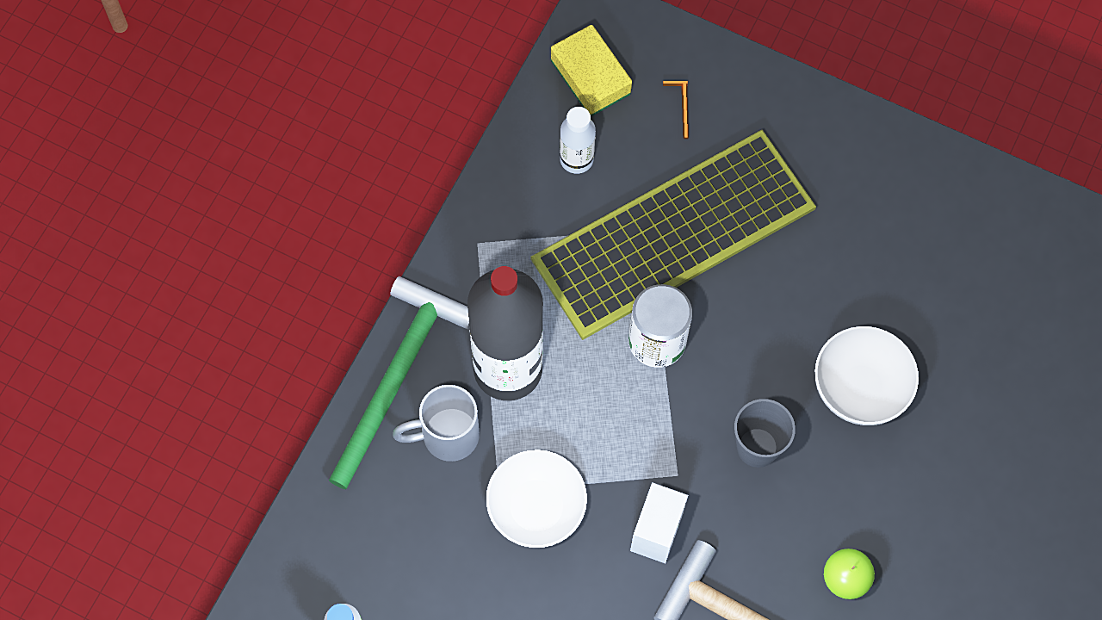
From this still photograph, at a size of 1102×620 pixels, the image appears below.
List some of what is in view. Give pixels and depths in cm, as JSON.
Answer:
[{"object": "bottle", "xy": [506, 333], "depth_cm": 221.8}, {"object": "keyboard", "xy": [672, 232], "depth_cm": 250.6}]

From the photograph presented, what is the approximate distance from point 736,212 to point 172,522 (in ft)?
3.988

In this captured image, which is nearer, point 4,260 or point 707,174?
point 707,174

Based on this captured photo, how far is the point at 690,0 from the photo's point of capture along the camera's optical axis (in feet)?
11.712

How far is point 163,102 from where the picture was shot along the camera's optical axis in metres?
3.488

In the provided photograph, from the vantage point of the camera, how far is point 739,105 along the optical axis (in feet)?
8.500

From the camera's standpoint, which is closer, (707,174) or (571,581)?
(571,581)

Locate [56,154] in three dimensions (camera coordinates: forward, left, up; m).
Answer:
(3.450, 0.885, 0.278)

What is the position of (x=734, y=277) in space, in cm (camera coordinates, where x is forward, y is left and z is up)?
(250.3, -23.9, 4.2)

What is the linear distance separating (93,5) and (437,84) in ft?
2.161

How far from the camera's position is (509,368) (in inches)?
91.51

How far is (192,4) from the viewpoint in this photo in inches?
140.13

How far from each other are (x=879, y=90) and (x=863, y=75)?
0.041 metres

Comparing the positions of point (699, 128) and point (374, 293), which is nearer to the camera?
point (699, 128)

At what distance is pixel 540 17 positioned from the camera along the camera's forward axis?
355.5cm

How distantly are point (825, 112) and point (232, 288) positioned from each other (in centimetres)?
122.7

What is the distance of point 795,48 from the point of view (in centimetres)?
353.6

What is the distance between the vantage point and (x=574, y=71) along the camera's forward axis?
2565 mm
